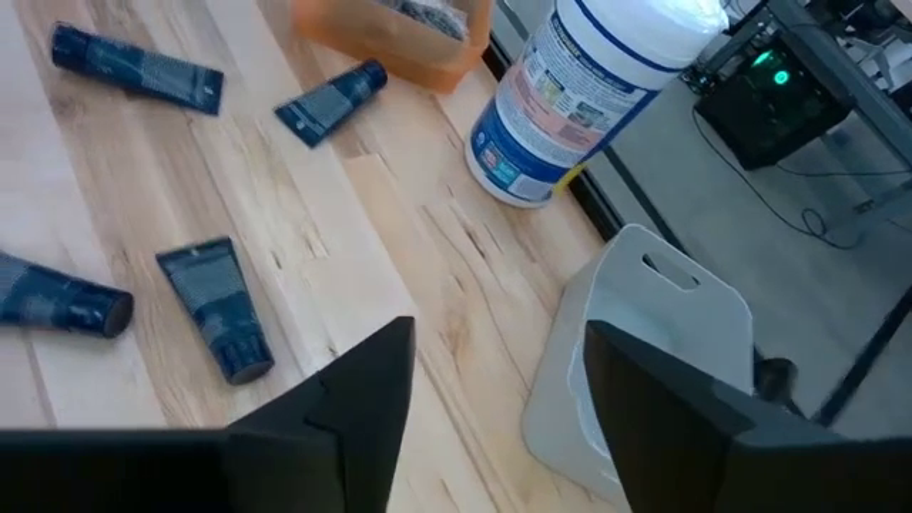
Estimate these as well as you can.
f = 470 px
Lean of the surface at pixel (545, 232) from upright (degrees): 90
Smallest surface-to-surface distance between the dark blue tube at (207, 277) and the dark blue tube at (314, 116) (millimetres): 112
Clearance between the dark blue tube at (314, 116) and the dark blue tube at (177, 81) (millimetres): 41
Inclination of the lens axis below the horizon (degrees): 53
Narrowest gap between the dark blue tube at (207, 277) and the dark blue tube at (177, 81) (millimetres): 116
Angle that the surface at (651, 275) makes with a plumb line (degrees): 5
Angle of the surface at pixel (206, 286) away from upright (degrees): 73
